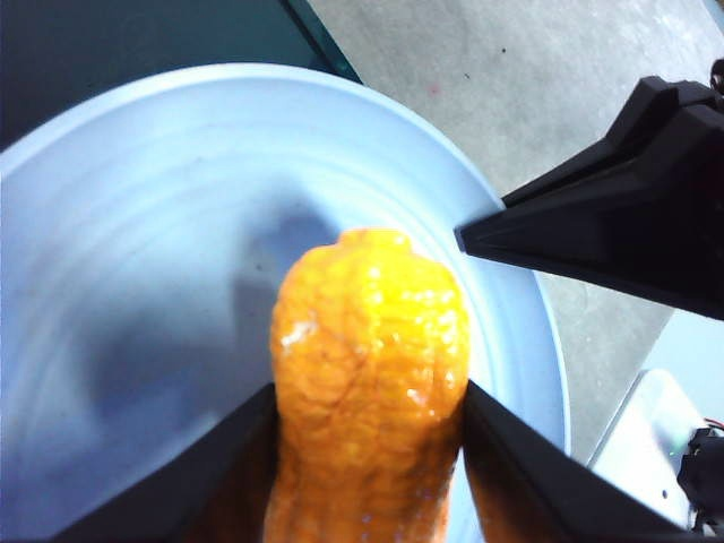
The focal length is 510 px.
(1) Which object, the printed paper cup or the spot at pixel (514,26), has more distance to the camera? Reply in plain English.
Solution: This photo doesn't show any printed paper cup.
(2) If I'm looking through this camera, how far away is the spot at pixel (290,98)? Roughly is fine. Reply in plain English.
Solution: Looks like 150 mm.
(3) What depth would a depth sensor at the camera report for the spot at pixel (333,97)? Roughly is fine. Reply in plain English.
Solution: Looks like 155 mm.
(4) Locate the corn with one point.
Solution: (368,375)
